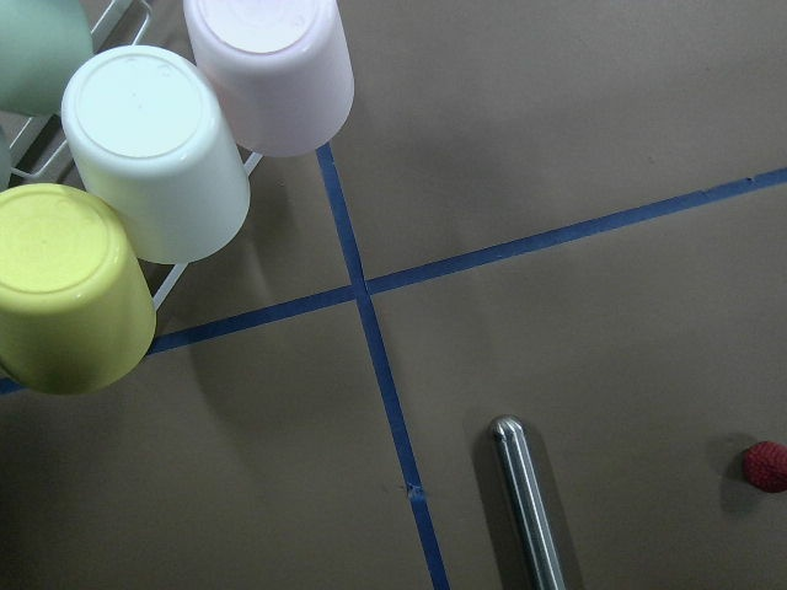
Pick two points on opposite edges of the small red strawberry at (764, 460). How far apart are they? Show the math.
True span ≈ 3.0 cm
Endpoints: (764, 441), (764, 491)
Span in the image = 491 - 441 = 50 px
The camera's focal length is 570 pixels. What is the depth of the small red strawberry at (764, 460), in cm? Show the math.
Distance = focal length * true span / span in the image = 570 * 3.0 / 50 = 34.2 cm
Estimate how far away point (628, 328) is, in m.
0.369
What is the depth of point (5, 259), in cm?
20.9
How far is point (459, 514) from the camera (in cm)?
36.6
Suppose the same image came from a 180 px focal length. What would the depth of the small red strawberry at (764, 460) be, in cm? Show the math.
Distance = focal length * true span / span in the image = 180 * 3.0 / 50 = 10.8 cm
